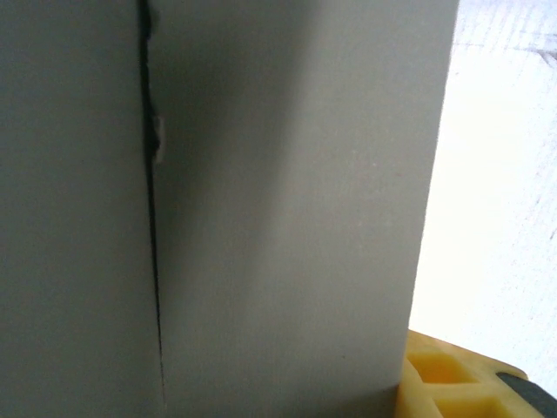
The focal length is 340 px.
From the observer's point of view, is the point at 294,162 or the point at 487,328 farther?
the point at 487,328

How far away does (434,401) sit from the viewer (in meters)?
0.06

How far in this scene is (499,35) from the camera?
136 mm

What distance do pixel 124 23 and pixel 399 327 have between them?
6.6 centimetres

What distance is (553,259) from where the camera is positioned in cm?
15.7

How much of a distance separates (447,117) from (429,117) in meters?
0.10

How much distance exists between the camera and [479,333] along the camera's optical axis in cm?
16.7

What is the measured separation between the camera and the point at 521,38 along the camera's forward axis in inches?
5.36

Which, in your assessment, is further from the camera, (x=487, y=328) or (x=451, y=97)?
(x=487, y=328)

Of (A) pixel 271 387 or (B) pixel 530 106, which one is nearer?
(A) pixel 271 387

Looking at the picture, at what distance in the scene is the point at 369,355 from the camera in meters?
0.06

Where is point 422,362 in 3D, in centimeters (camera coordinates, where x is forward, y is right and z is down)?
(6.7, 2.9, 3.0)

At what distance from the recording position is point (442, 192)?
151mm

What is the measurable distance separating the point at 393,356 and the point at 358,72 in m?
0.05

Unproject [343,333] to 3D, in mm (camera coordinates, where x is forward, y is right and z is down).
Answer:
(60, 12, 22)

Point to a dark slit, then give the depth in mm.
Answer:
(153, 218), 53 mm

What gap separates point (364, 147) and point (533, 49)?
5.29 inches

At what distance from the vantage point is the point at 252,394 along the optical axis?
0.06 meters
